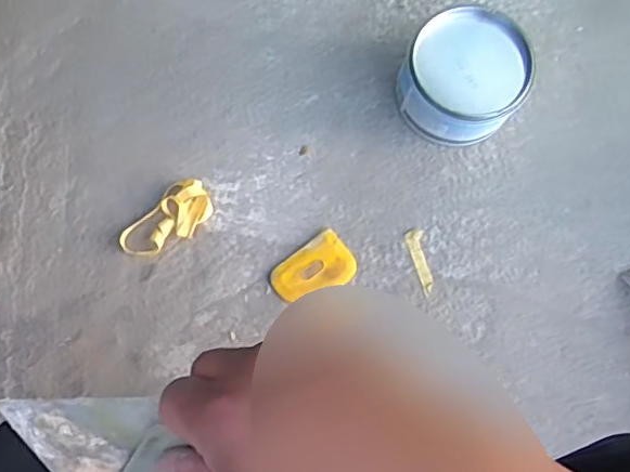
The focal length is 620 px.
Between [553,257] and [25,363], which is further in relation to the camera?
[553,257]

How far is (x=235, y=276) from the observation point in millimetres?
767

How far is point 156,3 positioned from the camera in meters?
0.83

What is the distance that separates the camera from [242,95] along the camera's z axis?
2.678 ft

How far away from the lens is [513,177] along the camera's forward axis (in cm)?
80.8

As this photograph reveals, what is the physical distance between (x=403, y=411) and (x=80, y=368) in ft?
1.97

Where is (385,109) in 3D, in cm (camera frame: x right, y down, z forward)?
(9.3, -16.8, 82.3)

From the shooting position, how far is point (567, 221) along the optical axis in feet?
2.68

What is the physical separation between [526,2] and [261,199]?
0.46 m

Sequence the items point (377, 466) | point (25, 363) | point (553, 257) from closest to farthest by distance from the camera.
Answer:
point (377, 466), point (25, 363), point (553, 257)

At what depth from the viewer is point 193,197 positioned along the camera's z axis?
2.511 ft

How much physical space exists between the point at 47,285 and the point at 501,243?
57.4cm

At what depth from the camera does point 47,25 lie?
0.82 metres

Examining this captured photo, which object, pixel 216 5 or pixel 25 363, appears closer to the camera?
pixel 25 363

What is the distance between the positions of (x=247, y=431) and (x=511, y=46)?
2.142 ft

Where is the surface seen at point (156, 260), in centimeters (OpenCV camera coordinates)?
(-19.8, 3.1, 76.0)

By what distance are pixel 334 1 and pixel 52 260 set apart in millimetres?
510

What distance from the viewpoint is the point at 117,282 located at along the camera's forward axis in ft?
2.48

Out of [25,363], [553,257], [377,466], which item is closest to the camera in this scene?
[377,466]

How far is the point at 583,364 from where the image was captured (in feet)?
2.56

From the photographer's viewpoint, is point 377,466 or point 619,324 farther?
point 619,324

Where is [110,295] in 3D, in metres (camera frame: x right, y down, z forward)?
(-0.255, 0.073, 0.752)

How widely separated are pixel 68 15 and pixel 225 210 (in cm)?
34.7
